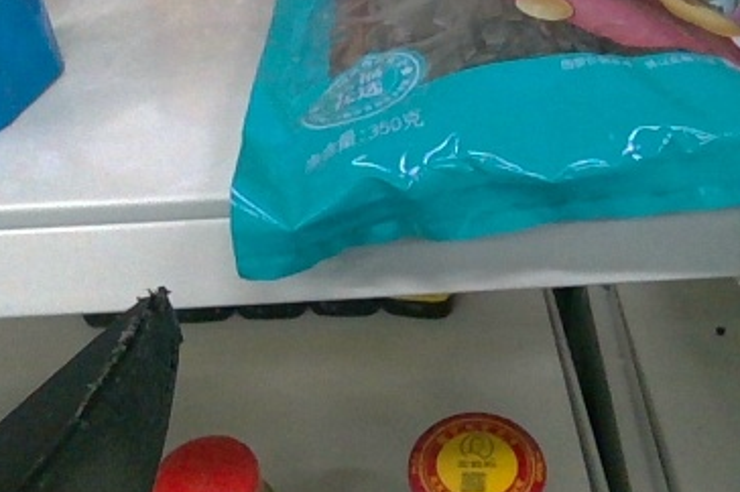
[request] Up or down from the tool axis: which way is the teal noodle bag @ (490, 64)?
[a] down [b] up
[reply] a
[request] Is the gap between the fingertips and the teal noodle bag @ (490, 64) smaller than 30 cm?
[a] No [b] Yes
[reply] b
